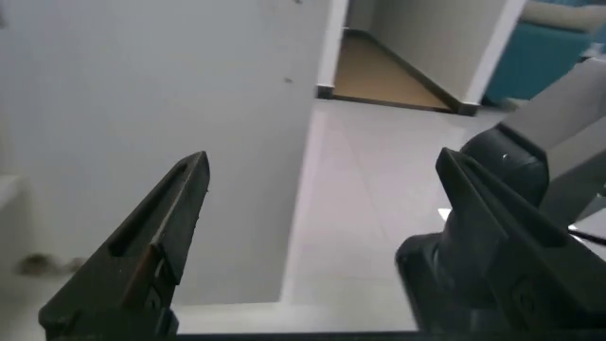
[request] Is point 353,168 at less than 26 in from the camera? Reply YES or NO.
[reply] NO
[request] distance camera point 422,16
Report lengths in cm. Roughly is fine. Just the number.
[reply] 215
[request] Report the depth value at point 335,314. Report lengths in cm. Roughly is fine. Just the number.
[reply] 72
